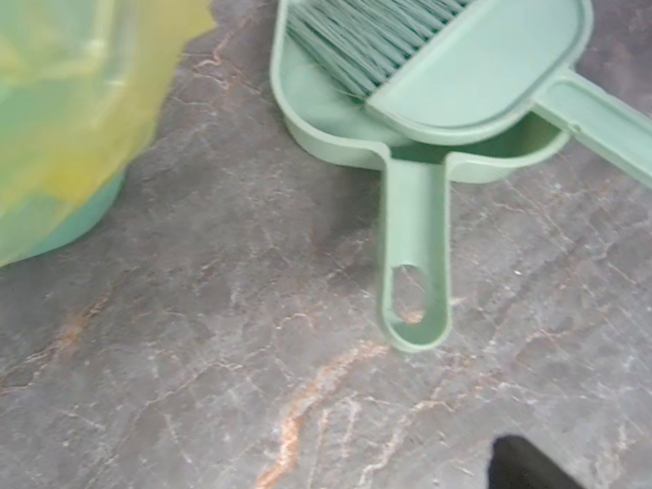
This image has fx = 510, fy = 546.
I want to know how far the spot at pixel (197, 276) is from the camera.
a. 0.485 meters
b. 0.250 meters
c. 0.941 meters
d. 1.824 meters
b. 0.250 meters
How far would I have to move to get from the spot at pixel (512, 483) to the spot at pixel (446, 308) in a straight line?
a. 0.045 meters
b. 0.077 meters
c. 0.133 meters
c. 0.133 meters
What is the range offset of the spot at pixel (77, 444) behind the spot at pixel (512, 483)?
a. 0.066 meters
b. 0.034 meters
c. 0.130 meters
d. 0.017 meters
c. 0.130 meters
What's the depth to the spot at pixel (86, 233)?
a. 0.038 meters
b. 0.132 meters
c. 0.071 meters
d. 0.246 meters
d. 0.246 meters
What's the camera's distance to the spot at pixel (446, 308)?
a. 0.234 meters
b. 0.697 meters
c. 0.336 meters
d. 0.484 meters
a. 0.234 meters
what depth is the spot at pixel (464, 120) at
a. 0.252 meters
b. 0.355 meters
a. 0.252 meters
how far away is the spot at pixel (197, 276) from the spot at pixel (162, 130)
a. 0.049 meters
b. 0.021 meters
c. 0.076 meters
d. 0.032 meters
c. 0.076 meters
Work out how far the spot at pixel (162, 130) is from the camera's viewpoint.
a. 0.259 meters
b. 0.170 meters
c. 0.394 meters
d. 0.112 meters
a. 0.259 meters
